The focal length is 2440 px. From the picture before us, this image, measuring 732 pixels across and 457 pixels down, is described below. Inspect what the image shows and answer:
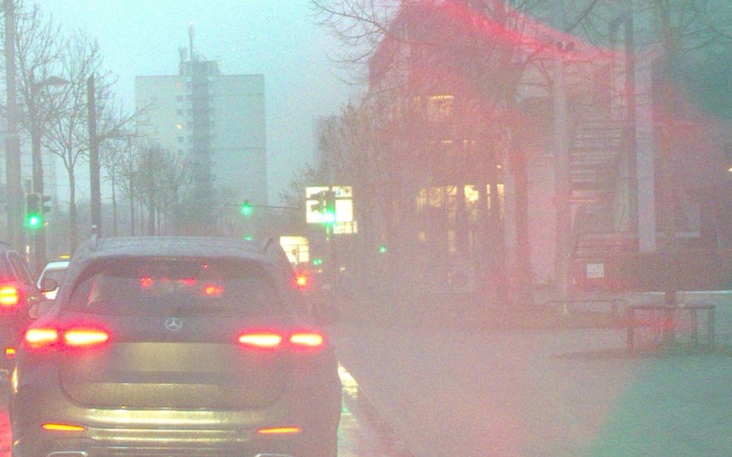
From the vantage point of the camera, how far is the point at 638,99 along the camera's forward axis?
50475mm

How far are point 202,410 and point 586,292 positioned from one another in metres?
35.5

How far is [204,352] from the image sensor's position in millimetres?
12899

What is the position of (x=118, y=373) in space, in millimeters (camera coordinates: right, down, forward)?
(-1300, 757, 12791)

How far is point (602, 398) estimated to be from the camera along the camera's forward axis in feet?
77.2

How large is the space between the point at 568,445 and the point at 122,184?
6342mm

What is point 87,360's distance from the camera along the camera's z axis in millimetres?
12845

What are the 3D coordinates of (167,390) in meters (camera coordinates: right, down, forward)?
(-1.04, 0.85, 12.84)

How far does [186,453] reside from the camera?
1285 cm

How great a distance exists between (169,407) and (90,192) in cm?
121

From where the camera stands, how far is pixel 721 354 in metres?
30.9

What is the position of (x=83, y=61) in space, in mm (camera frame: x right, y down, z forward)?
(-1486, -875, 12823)

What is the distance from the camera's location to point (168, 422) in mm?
12841

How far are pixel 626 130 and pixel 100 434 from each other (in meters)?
39.2

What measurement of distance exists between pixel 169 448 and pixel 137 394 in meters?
0.33

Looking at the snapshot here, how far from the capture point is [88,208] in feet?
42.4

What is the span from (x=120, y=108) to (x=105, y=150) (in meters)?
0.26

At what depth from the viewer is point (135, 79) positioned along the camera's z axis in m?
12.9
